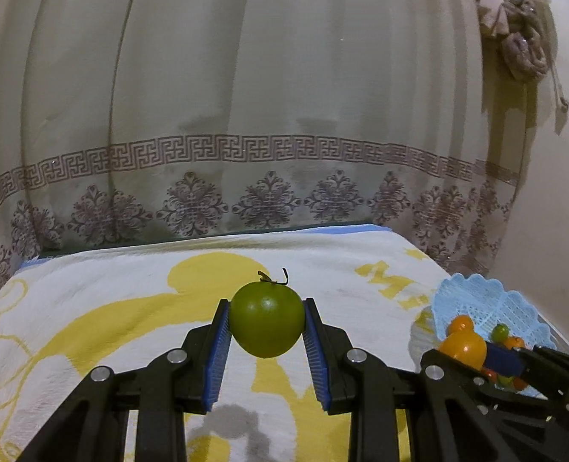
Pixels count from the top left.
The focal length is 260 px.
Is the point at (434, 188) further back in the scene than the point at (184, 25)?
Yes.

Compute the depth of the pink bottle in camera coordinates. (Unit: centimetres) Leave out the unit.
Not in frame.

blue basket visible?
Yes.

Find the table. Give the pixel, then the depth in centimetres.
(107, 282), 31.7 centimeters

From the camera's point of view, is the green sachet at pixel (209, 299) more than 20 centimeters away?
Green sachet not found.

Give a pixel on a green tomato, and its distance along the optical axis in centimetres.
(267, 318), 10.2 centimeters

